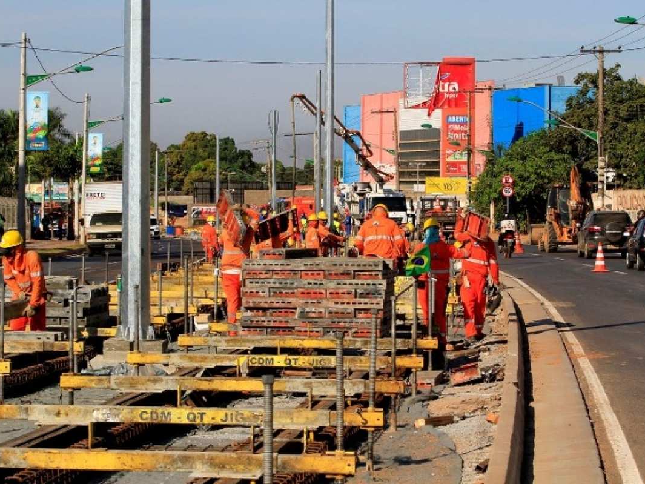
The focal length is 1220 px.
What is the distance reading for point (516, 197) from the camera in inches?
2997

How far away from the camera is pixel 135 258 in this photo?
13.8 metres

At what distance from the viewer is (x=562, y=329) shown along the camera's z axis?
18.9 m

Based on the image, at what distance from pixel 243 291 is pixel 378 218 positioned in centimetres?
364

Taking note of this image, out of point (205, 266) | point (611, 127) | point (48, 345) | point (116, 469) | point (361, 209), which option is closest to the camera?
point (116, 469)

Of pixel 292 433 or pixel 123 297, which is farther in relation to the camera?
pixel 123 297

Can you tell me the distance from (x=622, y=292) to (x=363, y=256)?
10710mm

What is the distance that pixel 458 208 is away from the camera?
5332 cm

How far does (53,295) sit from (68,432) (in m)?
7.07

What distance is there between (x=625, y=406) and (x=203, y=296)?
38.8 feet

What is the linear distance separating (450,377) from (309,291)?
212cm

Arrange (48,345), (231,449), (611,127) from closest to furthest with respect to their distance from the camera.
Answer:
(231,449), (48,345), (611,127)

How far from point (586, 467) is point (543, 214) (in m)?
68.3

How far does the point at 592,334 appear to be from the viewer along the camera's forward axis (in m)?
18.2

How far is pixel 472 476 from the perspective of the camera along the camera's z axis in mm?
8768

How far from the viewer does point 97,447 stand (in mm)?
10166

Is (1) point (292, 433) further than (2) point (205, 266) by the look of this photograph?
No

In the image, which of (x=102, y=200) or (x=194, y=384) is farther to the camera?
(x=102, y=200)

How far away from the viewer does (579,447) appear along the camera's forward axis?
9287 mm

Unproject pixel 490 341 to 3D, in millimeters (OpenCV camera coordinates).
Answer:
(2398, 1415, 17426)

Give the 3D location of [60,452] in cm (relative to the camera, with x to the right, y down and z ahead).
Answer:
(-171, 137, 798)

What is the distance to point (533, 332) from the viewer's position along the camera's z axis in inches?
717

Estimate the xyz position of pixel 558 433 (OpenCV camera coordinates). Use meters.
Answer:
(1.93, 1.57, 10.01)
